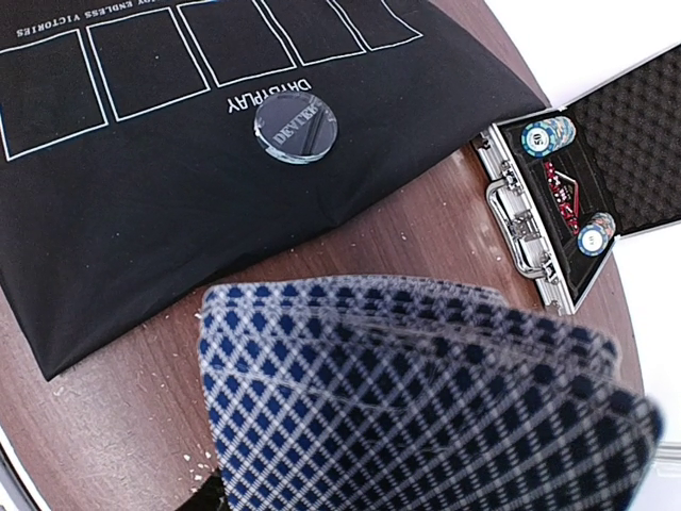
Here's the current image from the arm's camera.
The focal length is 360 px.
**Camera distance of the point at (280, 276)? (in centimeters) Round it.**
approximately 23 cm

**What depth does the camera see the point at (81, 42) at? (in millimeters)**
approximately 182 mm

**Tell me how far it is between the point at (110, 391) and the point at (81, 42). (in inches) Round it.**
approximately 9 in

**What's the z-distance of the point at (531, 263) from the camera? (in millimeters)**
approximately 326 mm

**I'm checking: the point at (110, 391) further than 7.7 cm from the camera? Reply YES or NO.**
YES

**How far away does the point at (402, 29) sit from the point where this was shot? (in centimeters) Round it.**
approximately 33 cm

